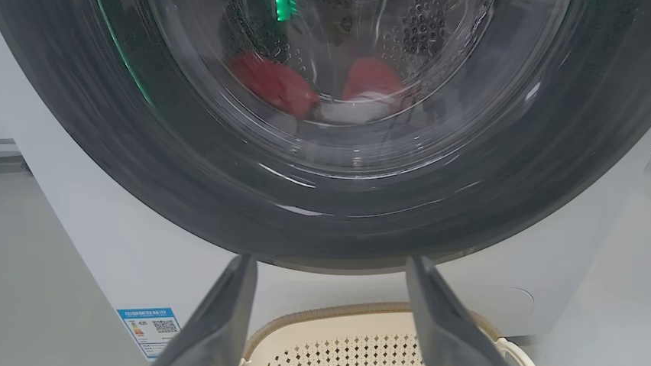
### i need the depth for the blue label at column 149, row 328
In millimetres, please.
Depth: 438 millimeters.

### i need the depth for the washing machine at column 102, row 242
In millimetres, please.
Depth: 363 millimeters.

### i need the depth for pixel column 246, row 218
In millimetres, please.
Depth: 309 millimeters.

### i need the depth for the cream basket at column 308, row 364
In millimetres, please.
Depth: 423 millimeters.

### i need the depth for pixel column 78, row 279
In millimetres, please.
Depth: 630 millimeters.

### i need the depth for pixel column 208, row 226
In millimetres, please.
Depth: 311 millimeters.

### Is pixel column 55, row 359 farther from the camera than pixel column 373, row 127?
Yes.

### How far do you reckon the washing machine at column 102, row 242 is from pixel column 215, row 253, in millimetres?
Approximately 107 millimeters.

